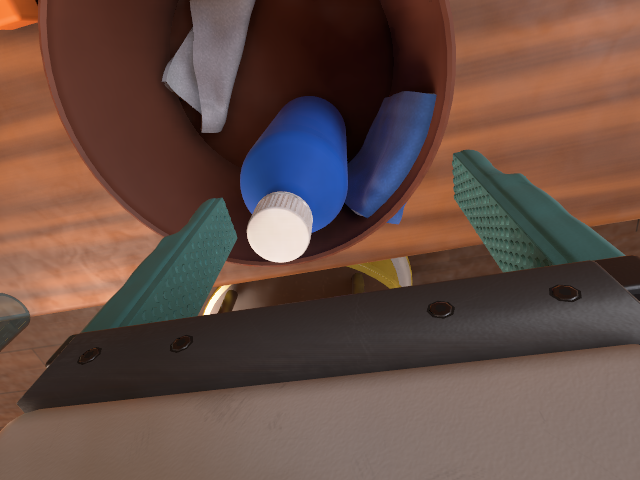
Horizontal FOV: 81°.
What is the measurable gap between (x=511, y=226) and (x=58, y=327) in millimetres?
1913

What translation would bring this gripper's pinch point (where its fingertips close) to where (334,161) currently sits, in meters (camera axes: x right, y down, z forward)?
(0.001, -0.031, 0.061)

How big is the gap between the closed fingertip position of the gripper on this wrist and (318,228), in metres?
0.08

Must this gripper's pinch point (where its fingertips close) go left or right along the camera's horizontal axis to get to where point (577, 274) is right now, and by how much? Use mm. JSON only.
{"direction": "right", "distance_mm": 38}

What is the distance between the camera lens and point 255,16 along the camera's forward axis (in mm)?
349

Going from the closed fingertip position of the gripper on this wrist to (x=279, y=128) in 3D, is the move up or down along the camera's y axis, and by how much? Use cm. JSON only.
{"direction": "up", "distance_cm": 5.6}

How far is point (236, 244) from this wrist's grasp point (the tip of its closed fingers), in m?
0.15

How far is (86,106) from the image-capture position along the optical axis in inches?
10.54

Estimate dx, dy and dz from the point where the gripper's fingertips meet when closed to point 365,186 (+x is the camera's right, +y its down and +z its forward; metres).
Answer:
(0.030, -0.024, 0.130)

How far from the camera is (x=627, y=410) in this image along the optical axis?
0.04 metres

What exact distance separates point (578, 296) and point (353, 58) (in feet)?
1.15

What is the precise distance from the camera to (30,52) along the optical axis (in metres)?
0.38

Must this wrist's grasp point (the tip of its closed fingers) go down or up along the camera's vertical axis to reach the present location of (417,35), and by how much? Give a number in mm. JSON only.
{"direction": "up", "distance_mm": 126}

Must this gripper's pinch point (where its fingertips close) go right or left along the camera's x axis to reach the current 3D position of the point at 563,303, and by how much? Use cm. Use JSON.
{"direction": "right", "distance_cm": 3.2}

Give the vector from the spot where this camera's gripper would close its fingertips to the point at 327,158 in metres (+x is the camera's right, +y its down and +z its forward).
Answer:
(-0.004, -0.032, 0.057)

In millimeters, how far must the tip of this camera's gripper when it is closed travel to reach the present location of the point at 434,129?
107

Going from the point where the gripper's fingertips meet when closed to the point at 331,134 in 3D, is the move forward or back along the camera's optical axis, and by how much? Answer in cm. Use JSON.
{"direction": "forward", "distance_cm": 9.2}

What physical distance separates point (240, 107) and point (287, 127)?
6.30 inches

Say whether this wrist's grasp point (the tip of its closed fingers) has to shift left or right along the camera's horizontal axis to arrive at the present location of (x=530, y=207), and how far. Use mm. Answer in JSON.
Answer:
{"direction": "right", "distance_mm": 54}

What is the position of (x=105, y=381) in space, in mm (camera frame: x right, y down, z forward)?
(-40, 26, 70)
